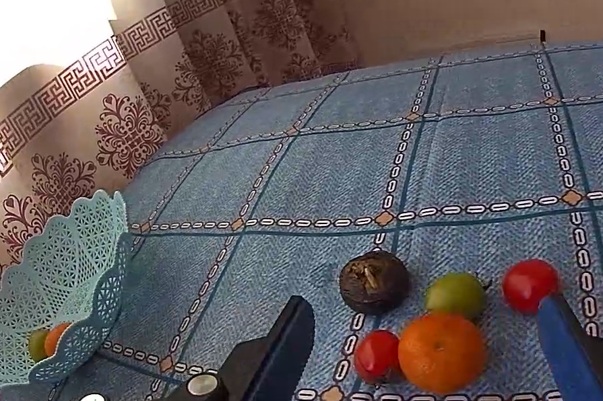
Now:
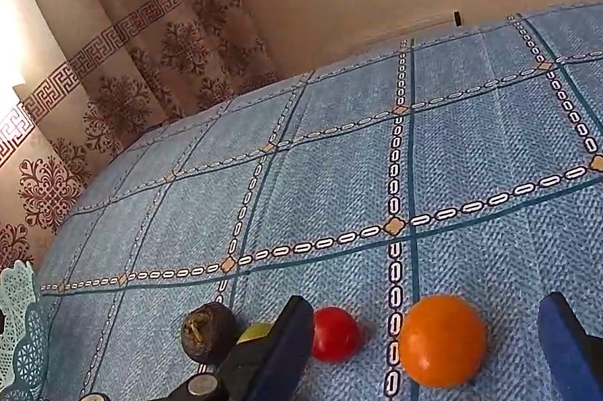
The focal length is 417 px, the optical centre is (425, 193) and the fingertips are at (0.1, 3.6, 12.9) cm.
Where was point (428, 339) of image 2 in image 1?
out of view
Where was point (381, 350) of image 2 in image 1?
[575, 304]
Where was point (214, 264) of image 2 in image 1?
[365, 217]
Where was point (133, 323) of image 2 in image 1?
[256, 269]
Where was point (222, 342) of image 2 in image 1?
[399, 292]
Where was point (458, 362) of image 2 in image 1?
out of view
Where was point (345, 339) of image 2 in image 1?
[552, 288]
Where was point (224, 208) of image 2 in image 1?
[370, 166]
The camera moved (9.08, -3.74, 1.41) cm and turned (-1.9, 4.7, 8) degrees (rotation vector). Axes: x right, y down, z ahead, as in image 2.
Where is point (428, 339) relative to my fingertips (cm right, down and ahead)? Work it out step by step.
In image 1: out of view, so can't triangulate
Depth by eye ≈ 16.2 cm
Right of the camera ≈ 0.1 cm
Down from the camera ≈ 5.9 cm
Offset = (right, down, depth) - fingertips = (0.1, 5.9, 16.2) - (0.1, 3.6, 12.9) = (0.0, 2.3, 3.3) cm
If I closed now, would that point be between the fingertips? no
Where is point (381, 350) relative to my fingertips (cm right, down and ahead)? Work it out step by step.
In image 1: (575, 304)
Lens distortion: too large to triangulate
Depth by eye ≈ 19.6 cm
Right of the camera ≈ -2.2 cm
Down from the camera ≈ 7.8 cm
Offset = (right, down, depth) - fingertips = (-2.2, 7.8, 19.6) - (0.1, 3.6, 12.9) = (-2.3, 4.2, 6.7) cm
If I closed now, would that point be between the fingertips? no
